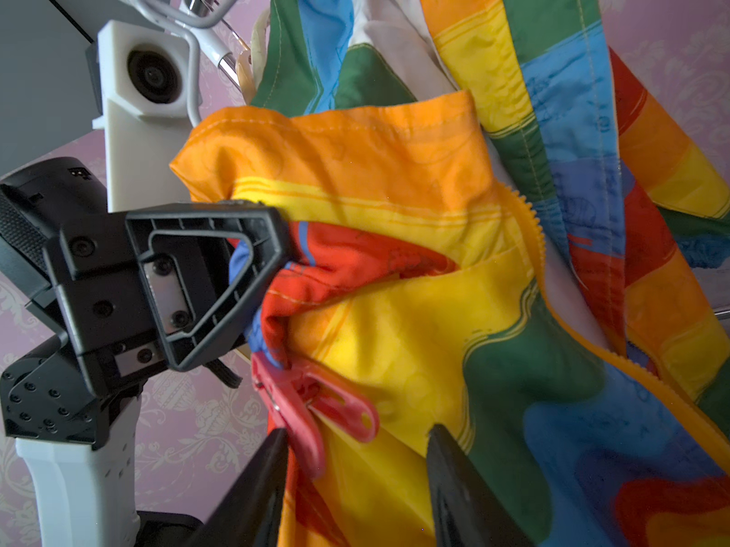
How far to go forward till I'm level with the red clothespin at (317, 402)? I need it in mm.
7mm

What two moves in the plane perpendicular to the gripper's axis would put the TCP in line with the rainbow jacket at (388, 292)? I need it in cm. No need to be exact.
right: 1cm, then up: 4cm

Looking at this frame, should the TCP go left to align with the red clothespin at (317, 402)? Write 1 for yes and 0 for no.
1

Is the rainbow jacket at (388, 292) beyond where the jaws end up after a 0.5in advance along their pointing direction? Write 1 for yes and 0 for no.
1

